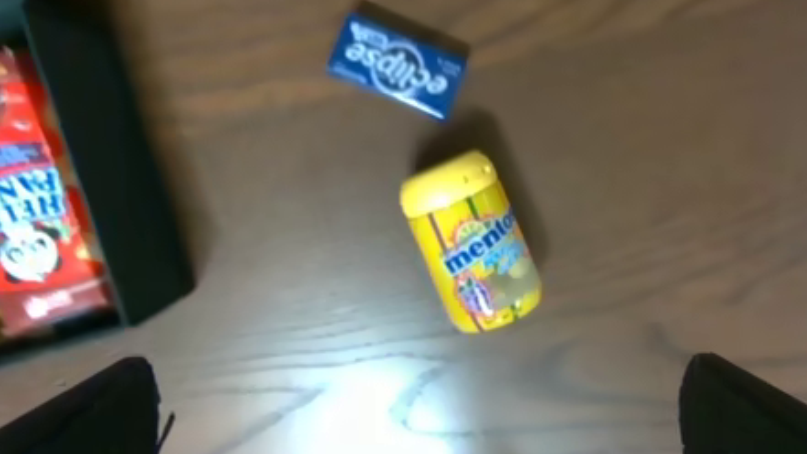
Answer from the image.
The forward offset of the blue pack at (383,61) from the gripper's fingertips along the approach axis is 27.4 centimeters.
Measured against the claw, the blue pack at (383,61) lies left.
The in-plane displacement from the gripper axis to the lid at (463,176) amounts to 2.6 centimeters right and 5.7 centimeters down.
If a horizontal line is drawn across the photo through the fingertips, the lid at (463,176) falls above it.
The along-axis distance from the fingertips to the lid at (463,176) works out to 22.1 centimeters.
